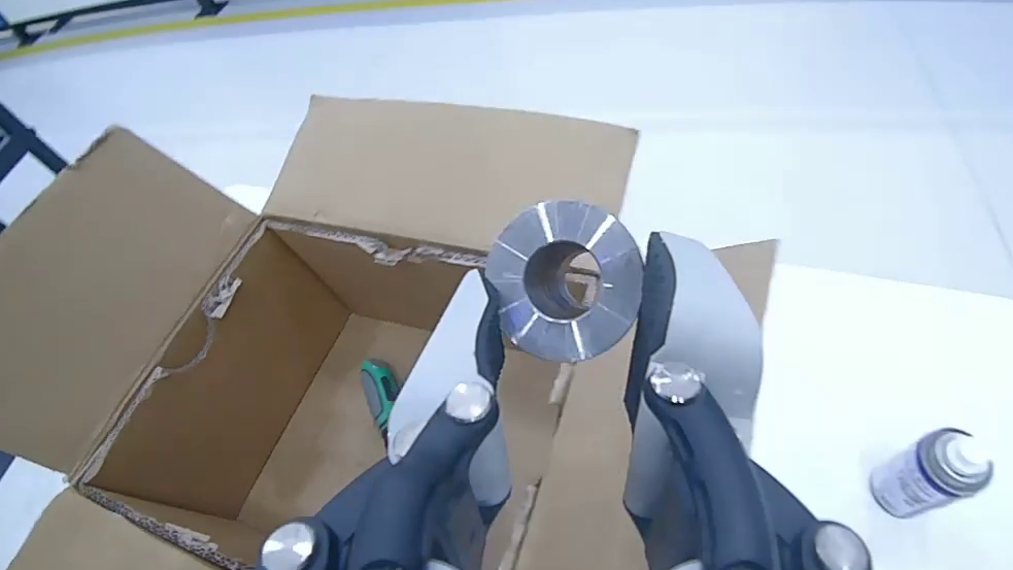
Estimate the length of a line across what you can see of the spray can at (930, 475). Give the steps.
Real span ≈ 4.6 cm
Edges: (919, 439), (941, 506)
Span in pixels = sqrt((941 - 919)^2 + (506 - 439)^2) = 71 px
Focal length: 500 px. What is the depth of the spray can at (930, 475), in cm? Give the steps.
Distance from the camera = focal length * real span / span in pixels = 500 * 4.6 / 71 = 32.4 cm
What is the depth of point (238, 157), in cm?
168.8
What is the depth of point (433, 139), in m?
0.41
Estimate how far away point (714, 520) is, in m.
0.07
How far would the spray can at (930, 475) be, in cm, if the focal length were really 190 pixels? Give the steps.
Distance from the camera = focal length * real span / span in pixels = 190 * 4.6 / 71 = 12.3 cm
